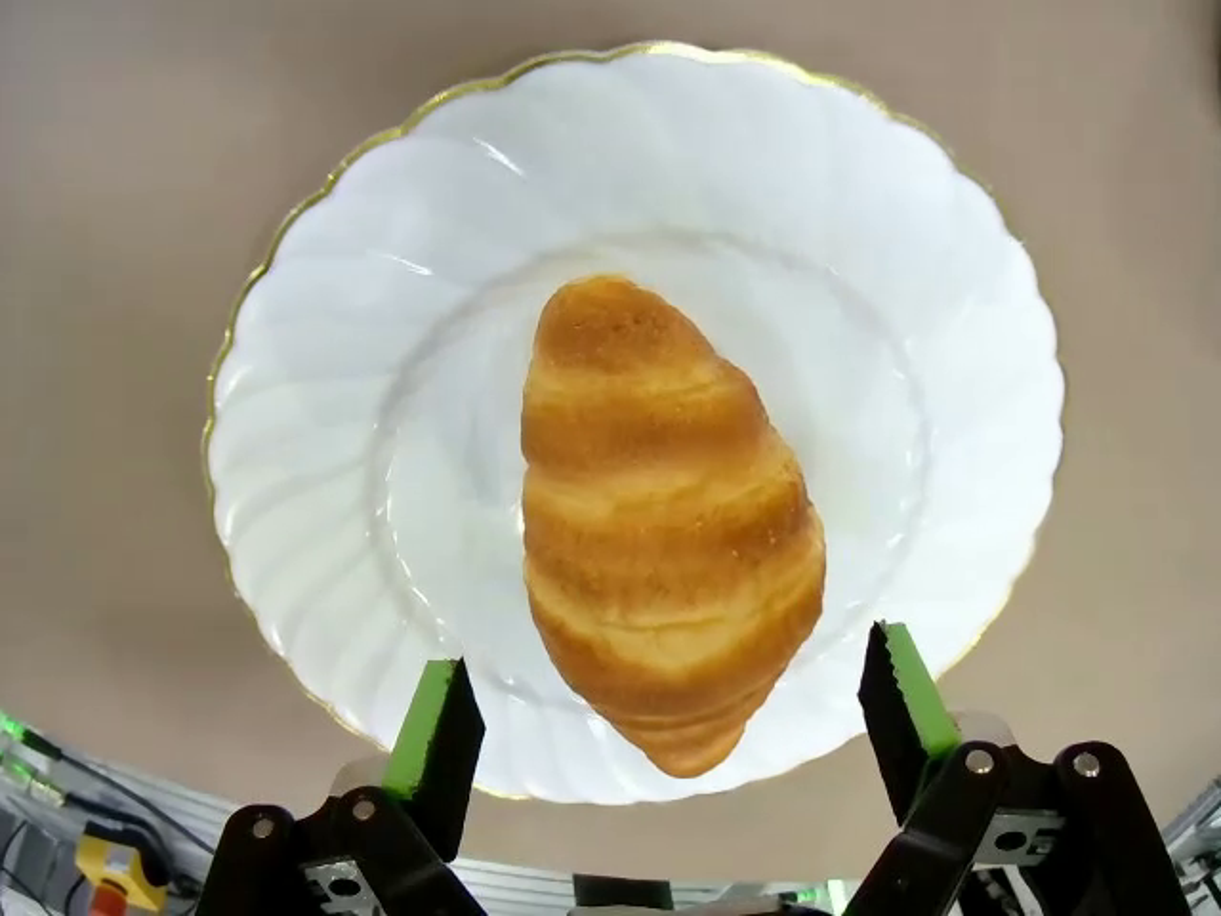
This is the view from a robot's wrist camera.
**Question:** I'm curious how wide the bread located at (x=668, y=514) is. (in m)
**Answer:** Around 0.066 meters across.

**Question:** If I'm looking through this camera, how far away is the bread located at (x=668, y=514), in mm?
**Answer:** Estimated at 130 millimeters.

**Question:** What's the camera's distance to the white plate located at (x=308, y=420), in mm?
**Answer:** Depth: 145 millimeters.

